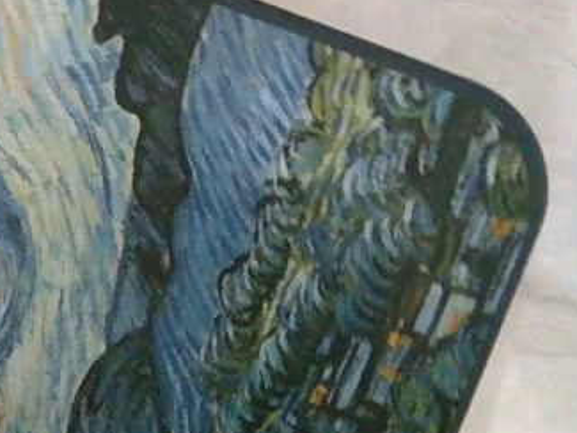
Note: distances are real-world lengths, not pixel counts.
range the point at (311, 389) to the point at (142, 275): 2.6 cm.
shallower of the point at (524, 332) and the point at (311, 389): The point at (311, 389).
lens-to-point at (155, 236) distance: 8.9 cm.
distance between the point at (293, 245) and the point at (155, 236): 1.8 cm.
sensor-to-point at (142, 275) distance: 8.8 cm.
measured depth of the point at (150, 142): 8.8 cm.
